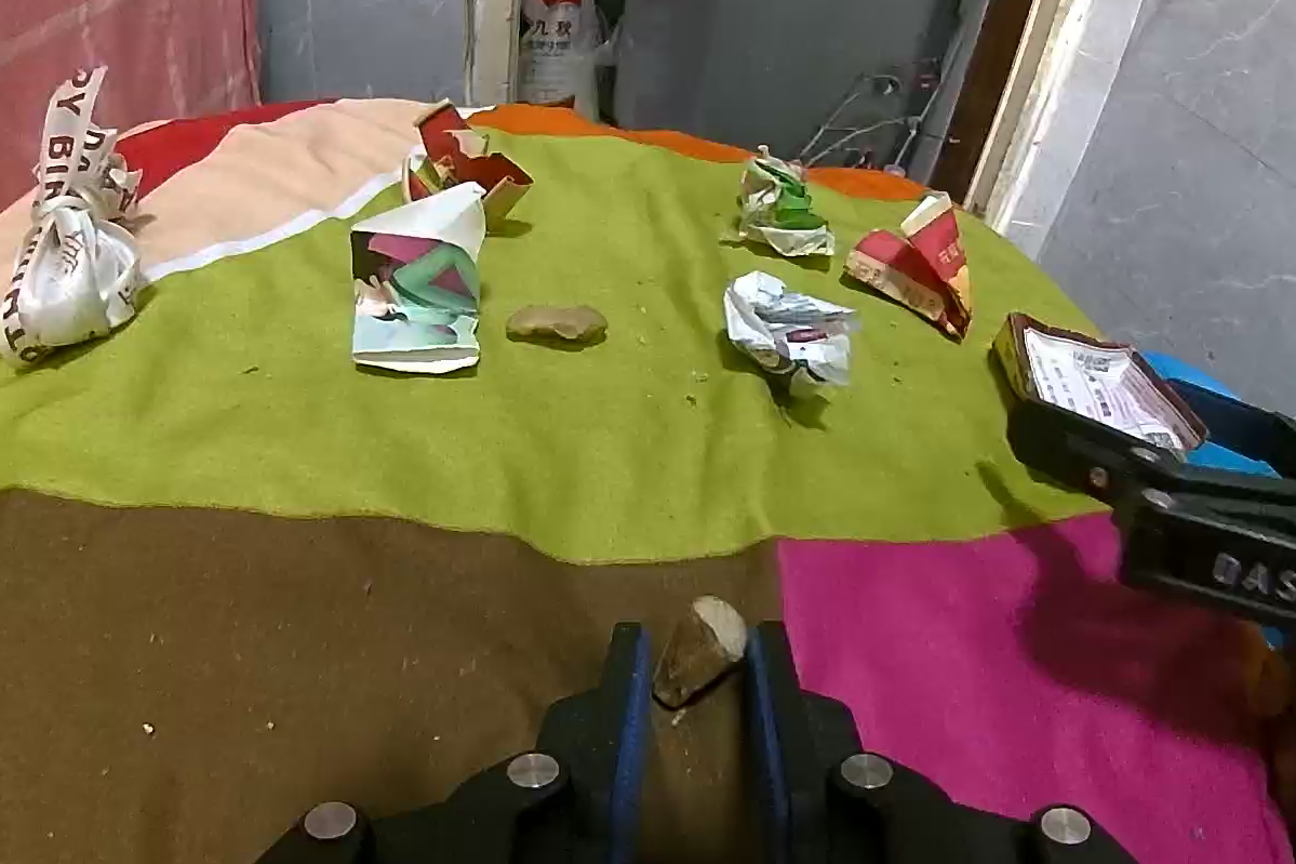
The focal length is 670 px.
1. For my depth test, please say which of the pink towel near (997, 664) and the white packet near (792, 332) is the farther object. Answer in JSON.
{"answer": "white packet"}
